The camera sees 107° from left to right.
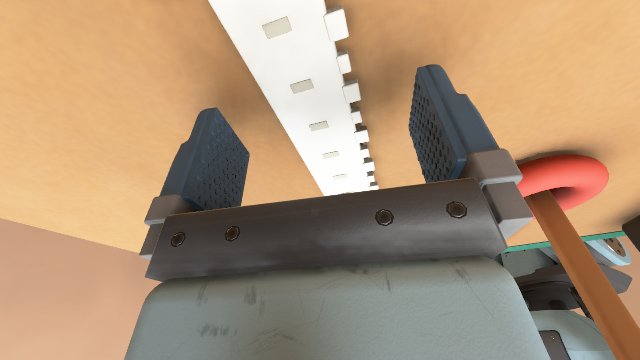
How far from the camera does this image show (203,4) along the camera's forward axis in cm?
10.1

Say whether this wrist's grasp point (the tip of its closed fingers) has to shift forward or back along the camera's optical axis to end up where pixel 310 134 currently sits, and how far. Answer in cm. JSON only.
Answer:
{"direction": "forward", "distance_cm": 3.4}

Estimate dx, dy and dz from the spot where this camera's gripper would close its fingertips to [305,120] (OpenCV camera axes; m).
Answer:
(-0.008, -0.005, 0.024)

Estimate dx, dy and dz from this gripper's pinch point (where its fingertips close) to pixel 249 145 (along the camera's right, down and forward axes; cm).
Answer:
(-5.1, 0.8, 4.7)

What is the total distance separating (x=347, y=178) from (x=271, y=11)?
0.442 feet

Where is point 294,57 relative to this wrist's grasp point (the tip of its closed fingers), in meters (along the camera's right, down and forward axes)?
(-0.012, -0.027, -0.010)

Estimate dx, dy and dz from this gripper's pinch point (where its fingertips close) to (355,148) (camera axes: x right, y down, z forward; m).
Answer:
(0.027, 0.010, 0.047)

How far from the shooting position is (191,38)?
11.2 cm

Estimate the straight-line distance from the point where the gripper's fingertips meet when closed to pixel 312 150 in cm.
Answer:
4.9

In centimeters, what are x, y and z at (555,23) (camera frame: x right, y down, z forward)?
(10.9, -7.3, 11.1)

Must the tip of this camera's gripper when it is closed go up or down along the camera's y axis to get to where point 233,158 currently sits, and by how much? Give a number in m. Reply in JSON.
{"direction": "down", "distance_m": 0.021}

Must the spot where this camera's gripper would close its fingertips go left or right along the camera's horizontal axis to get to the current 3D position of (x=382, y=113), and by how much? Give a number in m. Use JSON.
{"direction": "right", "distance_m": 0.041}

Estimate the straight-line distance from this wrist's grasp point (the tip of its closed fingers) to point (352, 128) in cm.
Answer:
3.8

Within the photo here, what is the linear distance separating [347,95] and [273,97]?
4.2 cm

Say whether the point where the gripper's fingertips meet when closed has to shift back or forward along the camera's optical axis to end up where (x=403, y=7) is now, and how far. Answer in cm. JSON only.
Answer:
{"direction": "back", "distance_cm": 2.3}

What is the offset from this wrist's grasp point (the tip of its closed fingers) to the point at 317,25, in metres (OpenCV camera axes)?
(0.000, -0.035, -0.022)

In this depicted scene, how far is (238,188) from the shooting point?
0.130 m

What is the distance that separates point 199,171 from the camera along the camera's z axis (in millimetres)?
99

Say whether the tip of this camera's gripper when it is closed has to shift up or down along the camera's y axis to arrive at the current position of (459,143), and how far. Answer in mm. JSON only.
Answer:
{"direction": "down", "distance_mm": 21}

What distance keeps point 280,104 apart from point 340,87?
1.42 inches
